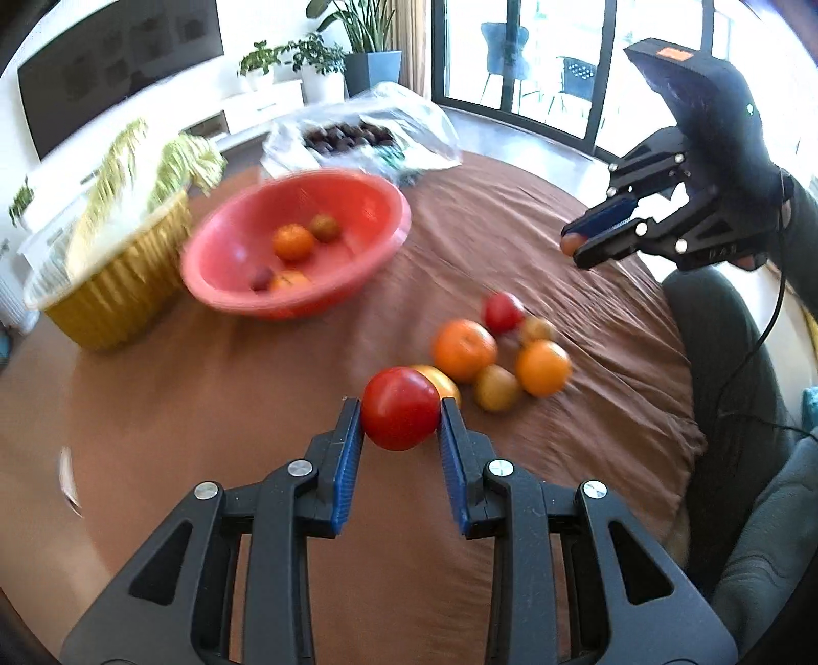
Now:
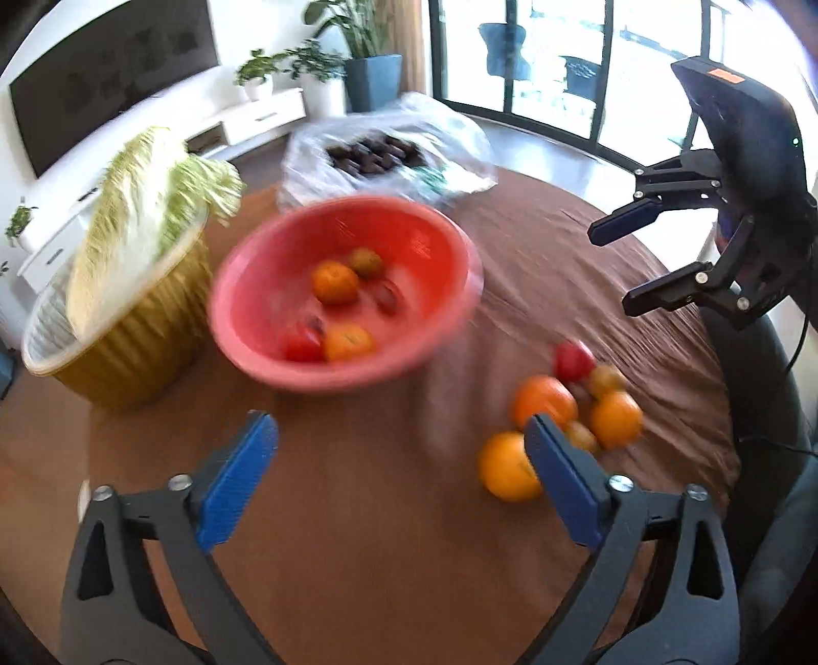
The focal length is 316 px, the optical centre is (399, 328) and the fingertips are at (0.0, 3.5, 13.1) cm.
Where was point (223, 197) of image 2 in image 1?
[206, 170]
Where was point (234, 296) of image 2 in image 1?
[204, 248]
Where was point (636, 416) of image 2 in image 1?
[565, 367]
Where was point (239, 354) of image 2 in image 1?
[199, 286]
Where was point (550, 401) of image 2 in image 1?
[465, 339]
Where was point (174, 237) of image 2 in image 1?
[161, 200]
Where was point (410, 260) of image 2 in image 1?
[360, 223]
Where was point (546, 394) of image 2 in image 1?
[463, 333]
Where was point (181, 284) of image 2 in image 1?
[163, 239]
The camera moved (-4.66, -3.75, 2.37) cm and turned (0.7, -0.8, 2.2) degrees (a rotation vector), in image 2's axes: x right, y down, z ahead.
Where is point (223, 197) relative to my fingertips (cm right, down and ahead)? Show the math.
Match in image 1: (206, 170)
Lens distortion: too large to triangulate
Depth by eye ≈ 25.1 cm
Right of the camera ≈ -17.0 cm
Down from the camera ≈ -12.6 cm
Offset = (right, down, depth) - fingertips = (-17.0, -12.6, 25.1) - (0.0, 3.5, 13.1) = (-17.0, -16.1, 12.0) cm
Between the fingers? no
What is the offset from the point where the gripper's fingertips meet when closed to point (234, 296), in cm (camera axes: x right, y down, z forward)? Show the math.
Match in image 1: (204, 248)
Lens distortion: too large to triangulate
Depth by eye ≈ 21.5 cm
Right of the camera ≈ -12.5 cm
Down from the camera ≈ -2.4 cm
Offset = (right, down, depth) - fingertips = (-12.5, -2.4, 21.5) - (0.0, 3.5, 13.1) = (-12.5, -5.9, 8.4) cm
Between the fingers? no
